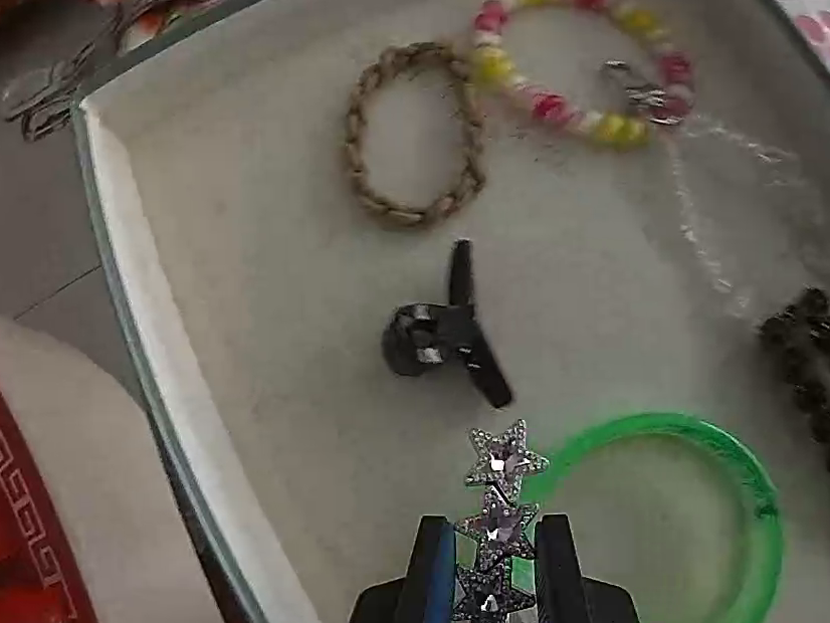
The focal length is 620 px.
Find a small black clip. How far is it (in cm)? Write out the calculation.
Location: (425, 339)
Edge pixels: (383, 351), (478, 324)
Size in the image = √((478 - 383)² + (351 - 324)²) = 99 px
True size ≈ 2.4 cm
Depth = focal length · true size / size in the image = 620 · 2.4 / 99 = 15.0 cm
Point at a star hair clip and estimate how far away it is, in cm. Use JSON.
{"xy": [502, 521], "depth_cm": 12.3}
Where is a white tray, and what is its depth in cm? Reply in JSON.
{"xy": [257, 289], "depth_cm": 16.5}
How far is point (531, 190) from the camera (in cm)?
17.2
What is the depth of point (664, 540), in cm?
16.2
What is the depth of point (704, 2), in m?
0.18
